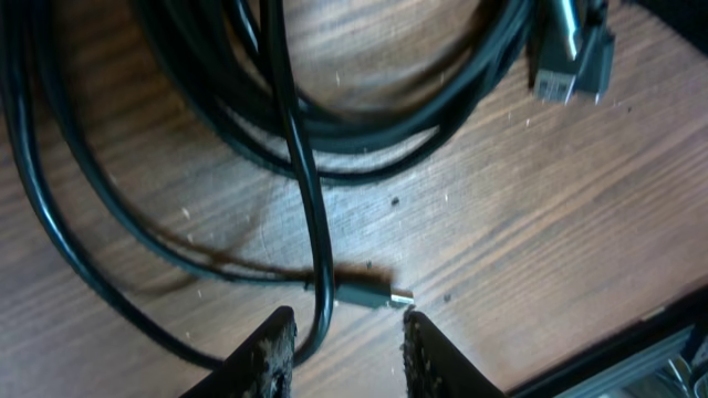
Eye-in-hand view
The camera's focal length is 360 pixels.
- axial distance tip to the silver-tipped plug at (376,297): 5.2 cm.
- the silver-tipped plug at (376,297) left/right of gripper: Right.
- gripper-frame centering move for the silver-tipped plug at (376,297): 1.0 cm right; 3.6 cm down.
